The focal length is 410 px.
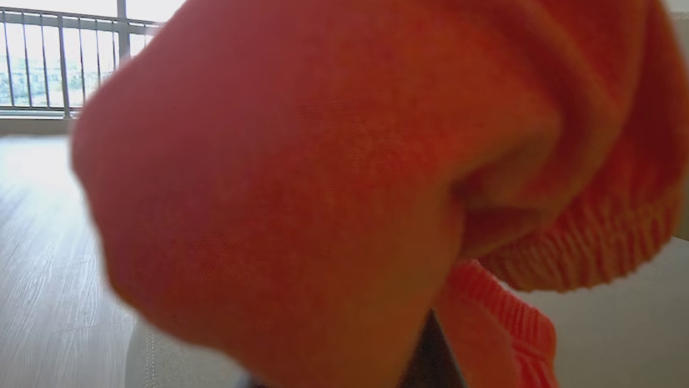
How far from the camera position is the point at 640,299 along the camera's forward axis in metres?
0.53

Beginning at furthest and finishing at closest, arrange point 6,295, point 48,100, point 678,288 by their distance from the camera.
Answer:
1. point 48,100
2. point 6,295
3. point 678,288

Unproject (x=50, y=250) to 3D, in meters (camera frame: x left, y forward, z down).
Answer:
(0.970, 1.376, 0.187)

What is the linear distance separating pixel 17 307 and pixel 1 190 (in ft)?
3.65

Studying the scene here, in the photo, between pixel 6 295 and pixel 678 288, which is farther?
pixel 6 295

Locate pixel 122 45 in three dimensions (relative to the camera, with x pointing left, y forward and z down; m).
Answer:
(1.791, 3.214, -1.192)

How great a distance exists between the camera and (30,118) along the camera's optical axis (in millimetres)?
3031

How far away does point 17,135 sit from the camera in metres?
2.94

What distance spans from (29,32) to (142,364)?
11.739 feet

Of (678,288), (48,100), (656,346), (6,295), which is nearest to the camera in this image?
(656,346)

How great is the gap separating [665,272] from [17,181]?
8.246 ft

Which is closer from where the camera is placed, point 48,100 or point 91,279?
point 91,279

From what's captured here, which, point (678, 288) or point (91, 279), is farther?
point (91, 279)

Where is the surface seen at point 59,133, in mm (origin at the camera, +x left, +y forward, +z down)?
(2117, 3022, -445)

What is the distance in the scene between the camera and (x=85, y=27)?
10.181 ft

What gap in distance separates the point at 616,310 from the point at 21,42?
12.817ft

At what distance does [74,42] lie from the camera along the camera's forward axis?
3.11m

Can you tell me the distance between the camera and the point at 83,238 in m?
1.48

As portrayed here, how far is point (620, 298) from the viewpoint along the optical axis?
53.4cm

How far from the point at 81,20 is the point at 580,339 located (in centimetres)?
379.5

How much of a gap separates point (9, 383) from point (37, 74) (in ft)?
10.10

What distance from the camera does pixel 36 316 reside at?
3.444 feet

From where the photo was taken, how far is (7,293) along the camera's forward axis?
3.710ft
